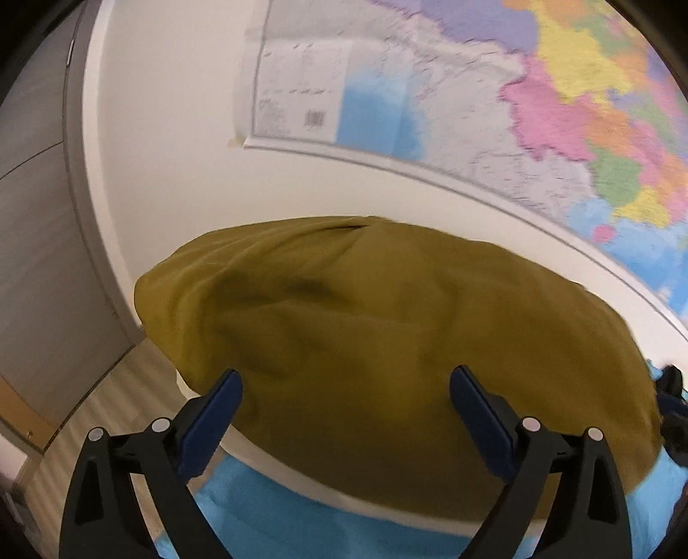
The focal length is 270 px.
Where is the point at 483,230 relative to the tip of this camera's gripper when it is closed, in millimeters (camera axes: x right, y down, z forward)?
(173, -119, 164)

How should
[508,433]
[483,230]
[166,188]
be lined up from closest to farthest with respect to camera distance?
1. [508,433]
2. [483,230]
3. [166,188]

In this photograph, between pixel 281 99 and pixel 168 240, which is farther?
pixel 168 240

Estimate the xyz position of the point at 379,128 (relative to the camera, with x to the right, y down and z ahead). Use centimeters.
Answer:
(4.2, -20.7, 27.4)

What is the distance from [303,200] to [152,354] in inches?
39.34

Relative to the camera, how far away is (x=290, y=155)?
33.4 cm

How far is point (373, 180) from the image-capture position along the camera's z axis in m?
0.312

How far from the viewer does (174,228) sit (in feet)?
1.714

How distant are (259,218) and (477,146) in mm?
347

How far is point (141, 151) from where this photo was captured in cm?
41.1

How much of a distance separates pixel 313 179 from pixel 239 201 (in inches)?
6.05

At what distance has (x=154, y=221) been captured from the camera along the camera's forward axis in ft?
1.770

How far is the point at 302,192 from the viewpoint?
360mm

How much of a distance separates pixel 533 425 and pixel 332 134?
1.167ft

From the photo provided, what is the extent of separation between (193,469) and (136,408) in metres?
1.057

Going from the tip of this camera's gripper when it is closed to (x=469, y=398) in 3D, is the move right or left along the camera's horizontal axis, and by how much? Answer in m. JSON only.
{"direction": "right", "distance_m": 0.048}

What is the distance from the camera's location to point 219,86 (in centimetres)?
28.3

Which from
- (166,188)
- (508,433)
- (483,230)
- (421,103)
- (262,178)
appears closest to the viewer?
(508,433)

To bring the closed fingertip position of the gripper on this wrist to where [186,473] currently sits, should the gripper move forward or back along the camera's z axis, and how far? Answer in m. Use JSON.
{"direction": "back", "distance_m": 0.076}

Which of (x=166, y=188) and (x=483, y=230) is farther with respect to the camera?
(x=166, y=188)

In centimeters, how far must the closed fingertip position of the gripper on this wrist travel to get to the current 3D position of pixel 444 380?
5.0

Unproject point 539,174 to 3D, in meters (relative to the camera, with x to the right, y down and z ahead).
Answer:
(0.235, -0.149, 0.230)

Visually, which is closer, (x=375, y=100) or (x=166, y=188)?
(x=375, y=100)

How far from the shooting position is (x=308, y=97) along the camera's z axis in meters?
0.272

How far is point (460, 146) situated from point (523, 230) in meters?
0.129

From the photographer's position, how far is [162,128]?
1.180 ft

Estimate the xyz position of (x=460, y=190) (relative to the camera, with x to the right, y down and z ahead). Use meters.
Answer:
(0.137, -0.129, 0.277)
